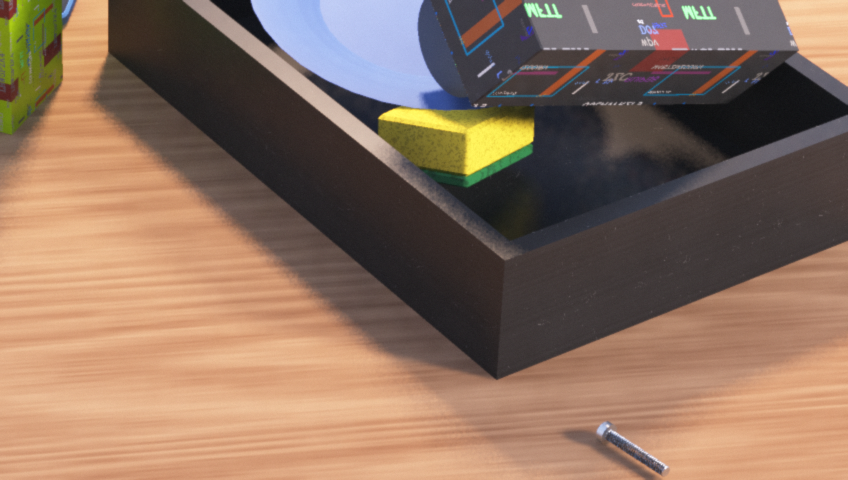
Input: What's the z-distance of the spot at 459,414 from the camera?
Output: about 1.86 m
Input: Report the point-to-point distance between the spot at 821,79 and the bolt at pixel 612,436.
Output: about 0.28 m
Input: distance the spot at 531,115 and the spot at 395,44
Output: about 0.09 m
Input: How far from the sponge at pixel 460,140 is the spot at 415,59?
Output: about 0.10 m
Input: how far apart the spot at 757,73 and the spot at 835,235
Output: about 0.10 m
Input: How far back from the lens is the bolt at pixel 612,436?
Output: about 1.84 m
Input: Say the depth of the sponge at pixel 460,140.
Output: about 1.96 m
Input: the depth at the spot at 757,73?
Output: about 2.00 m
